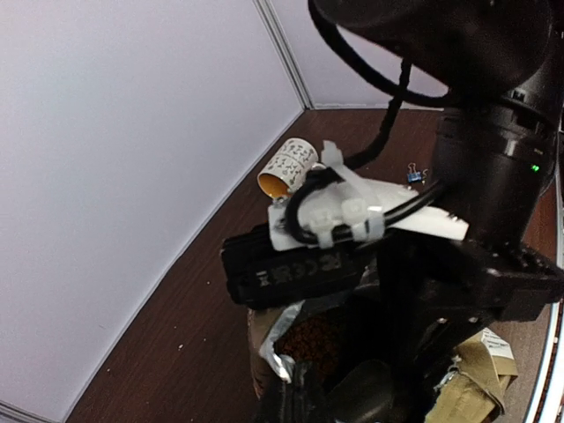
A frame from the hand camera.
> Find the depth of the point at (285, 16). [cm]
About 72.6 cm from the camera.
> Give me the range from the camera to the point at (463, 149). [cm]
10.5 cm, roughly.
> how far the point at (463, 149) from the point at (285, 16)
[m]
Best guess: 0.847 m.
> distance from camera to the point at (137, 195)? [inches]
The camera is 23.0 in from the point at (137, 195).
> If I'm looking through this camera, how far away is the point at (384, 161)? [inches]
Maybe 23.5 in.
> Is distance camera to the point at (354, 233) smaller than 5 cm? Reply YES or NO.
NO
